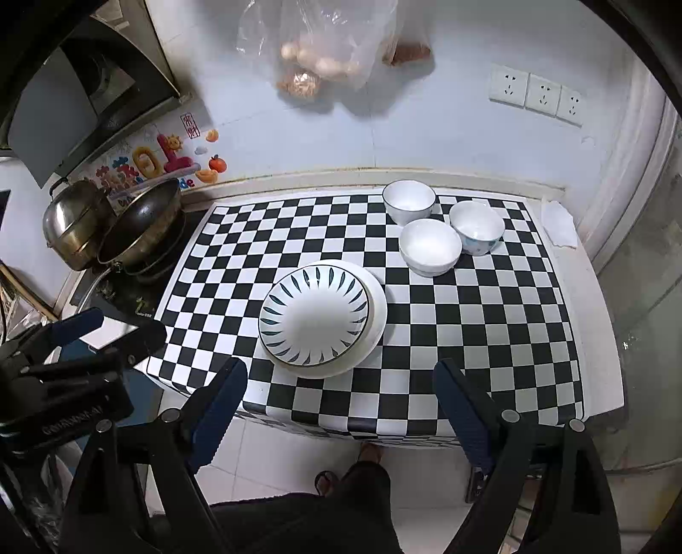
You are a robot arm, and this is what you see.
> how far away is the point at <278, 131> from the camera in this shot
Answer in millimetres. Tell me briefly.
Somewhere near 549 millimeters.
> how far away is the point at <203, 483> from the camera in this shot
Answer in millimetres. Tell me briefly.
Somewhere near 930 millimeters.
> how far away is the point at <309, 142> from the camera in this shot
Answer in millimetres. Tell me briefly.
Somewhere near 570 millimeters.
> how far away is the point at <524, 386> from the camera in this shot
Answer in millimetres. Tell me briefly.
Somewhere near 322 millimeters.
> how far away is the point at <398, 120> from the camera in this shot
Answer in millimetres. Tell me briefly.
Somewhere near 486 millimeters.
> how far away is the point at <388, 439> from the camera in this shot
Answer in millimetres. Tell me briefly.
Somewhere near 373 millimeters.
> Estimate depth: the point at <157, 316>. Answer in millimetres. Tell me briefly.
505 millimeters, roughly.
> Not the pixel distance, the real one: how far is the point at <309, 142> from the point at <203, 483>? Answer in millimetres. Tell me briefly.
It's about 1529 millimeters.
